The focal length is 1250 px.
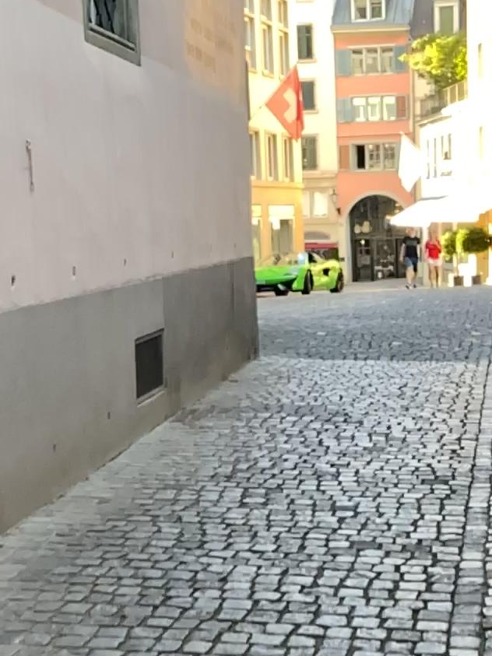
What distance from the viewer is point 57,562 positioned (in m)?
4.60

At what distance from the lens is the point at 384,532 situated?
487 cm

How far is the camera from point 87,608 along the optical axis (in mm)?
4073

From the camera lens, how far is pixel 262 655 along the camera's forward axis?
3.60 metres

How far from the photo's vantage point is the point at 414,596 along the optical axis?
4.08 m

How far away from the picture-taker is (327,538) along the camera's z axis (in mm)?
4825
